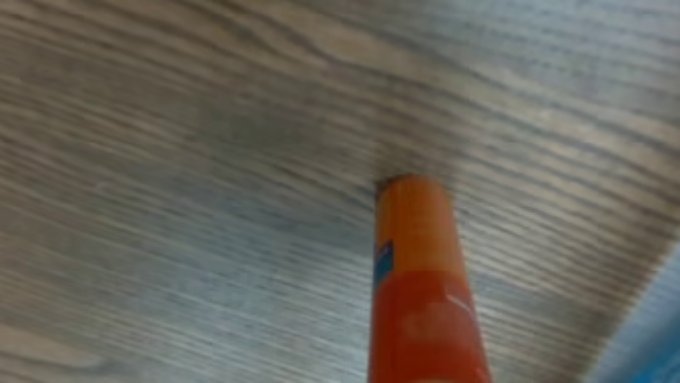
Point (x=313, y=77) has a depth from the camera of 22cm.
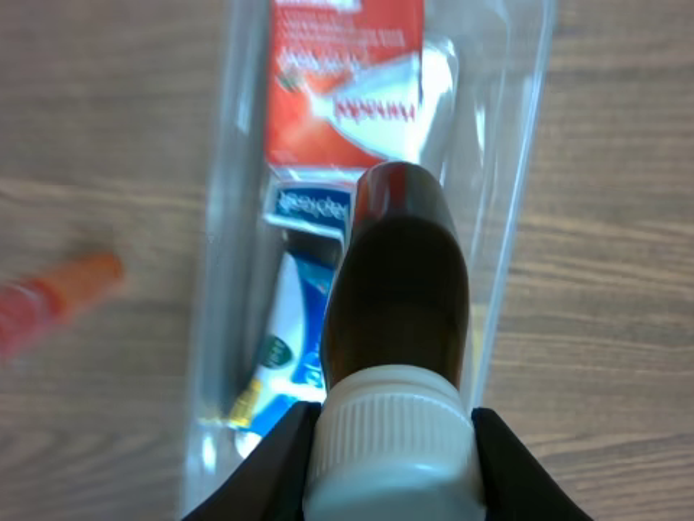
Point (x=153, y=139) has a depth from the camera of 29cm.
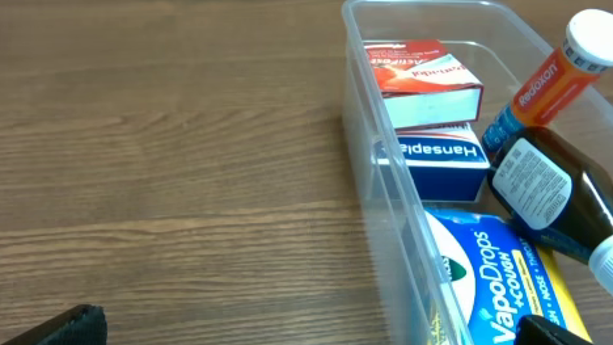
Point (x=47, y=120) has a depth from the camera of 36cm.
